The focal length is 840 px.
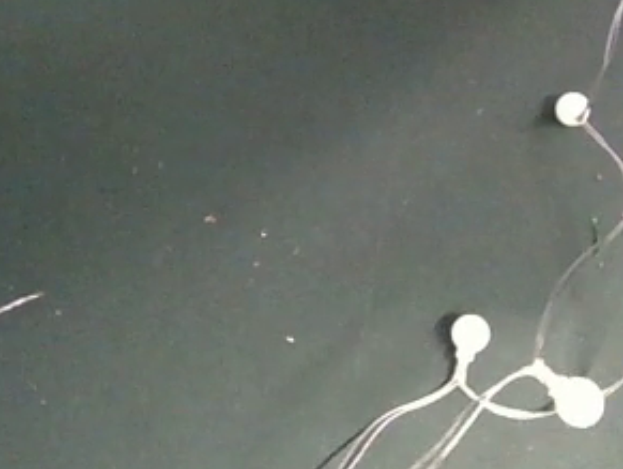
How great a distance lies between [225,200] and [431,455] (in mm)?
133

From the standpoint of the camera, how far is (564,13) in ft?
1.34

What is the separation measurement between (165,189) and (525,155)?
16.4cm

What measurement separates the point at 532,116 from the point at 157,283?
188 millimetres

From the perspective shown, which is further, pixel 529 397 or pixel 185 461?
pixel 529 397

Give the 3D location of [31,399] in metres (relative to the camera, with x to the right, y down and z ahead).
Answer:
(-0.103, 0.060, 0.324)

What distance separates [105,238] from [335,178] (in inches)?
3.87

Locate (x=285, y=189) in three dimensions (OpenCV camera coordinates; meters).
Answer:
(-0.010, -0.020, 0.361)

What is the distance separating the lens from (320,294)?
35.3 cm

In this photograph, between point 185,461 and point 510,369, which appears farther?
point 510,369

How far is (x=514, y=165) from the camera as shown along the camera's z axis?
384mm

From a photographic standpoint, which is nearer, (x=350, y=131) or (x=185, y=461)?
(x=185, y=461)

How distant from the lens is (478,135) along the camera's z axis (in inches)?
15.11

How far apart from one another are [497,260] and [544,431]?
0.243 feet

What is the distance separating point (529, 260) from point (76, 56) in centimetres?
21.6

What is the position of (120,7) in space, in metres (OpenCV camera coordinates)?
(-0.083, -0.100, 0.367)

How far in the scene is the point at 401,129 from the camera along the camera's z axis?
0.38 meters

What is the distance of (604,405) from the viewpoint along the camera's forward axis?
1.193 feet

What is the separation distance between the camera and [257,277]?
1.149ft

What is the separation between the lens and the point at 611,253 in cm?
38.1

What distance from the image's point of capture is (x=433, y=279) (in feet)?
1.19
